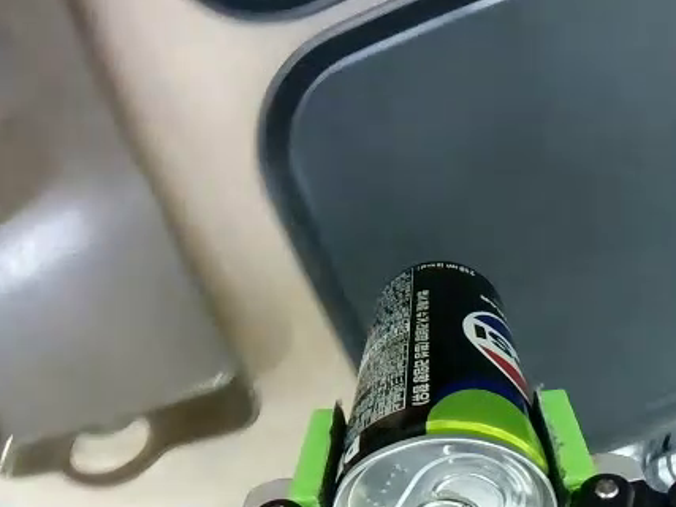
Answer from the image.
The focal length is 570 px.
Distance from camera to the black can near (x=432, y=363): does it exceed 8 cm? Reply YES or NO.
YES.
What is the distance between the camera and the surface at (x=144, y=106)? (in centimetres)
28.2
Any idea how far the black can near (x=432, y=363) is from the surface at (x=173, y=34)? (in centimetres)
21.4
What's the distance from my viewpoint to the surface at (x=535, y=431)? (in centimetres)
12.4
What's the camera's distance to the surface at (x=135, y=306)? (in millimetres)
325
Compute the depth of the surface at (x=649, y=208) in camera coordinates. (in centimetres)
25.2
